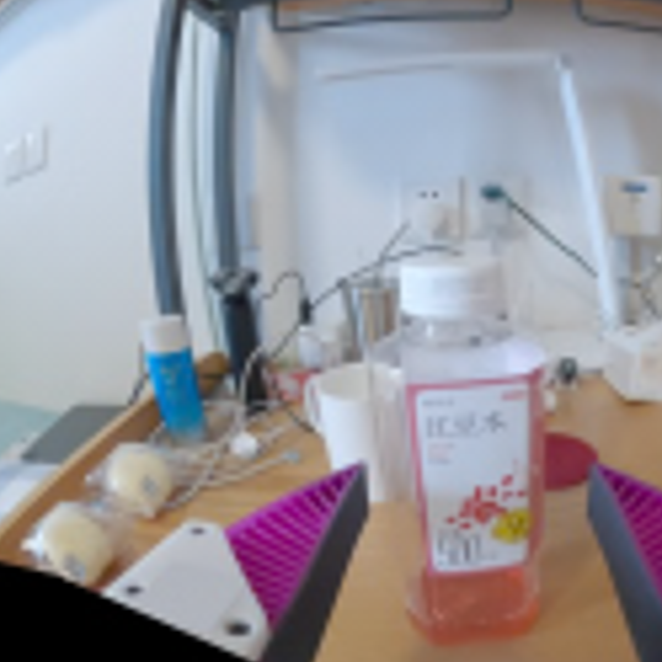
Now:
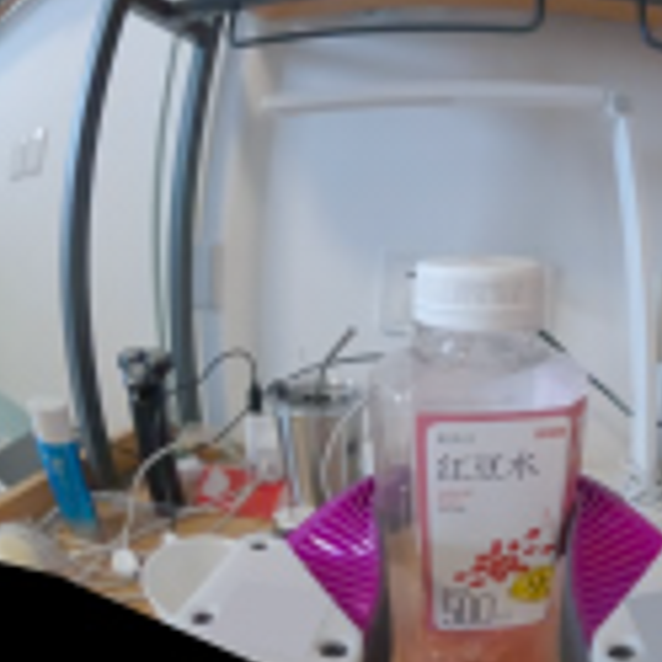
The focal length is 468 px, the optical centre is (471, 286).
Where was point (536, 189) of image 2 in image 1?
[507, 125]
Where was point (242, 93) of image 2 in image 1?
[261, 70]
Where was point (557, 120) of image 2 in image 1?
[517, 75]
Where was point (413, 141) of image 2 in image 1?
[413, 97]
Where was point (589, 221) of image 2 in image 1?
[547, 144]
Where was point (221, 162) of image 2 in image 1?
[250, 128]
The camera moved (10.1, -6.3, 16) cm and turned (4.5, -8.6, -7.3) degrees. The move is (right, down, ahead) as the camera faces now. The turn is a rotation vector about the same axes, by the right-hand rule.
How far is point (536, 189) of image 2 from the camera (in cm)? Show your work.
In image 1: (507, 125)
Lens distortion: too large to triangulate
Estimated depth ≈ 45.2 cm
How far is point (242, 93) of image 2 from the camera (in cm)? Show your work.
In image 1: (261, 70)
Lens distortion: too large to triangulate
Estimated depth ≈ 47.1 cm
